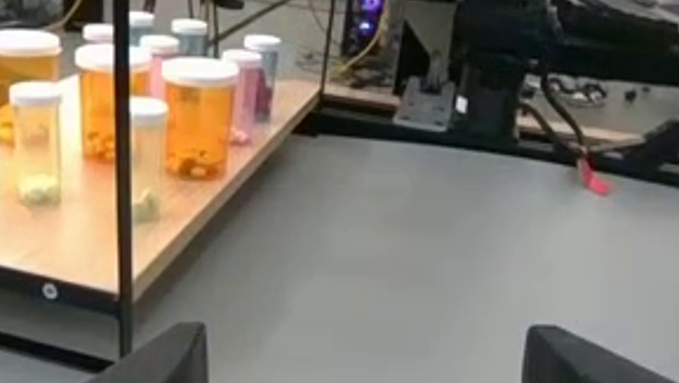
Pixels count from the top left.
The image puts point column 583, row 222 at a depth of 23.3 in.
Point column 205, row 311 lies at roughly 16.2 in from the camera.
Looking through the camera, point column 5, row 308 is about 15.2 in away.
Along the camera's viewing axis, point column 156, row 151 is 15.5 in out.
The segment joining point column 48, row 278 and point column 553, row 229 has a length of 14.6 in.
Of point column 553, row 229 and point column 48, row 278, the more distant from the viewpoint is point column 553, row 229.
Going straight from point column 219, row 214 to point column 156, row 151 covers 5.3 in.
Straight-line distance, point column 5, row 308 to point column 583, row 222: 16.4 in.
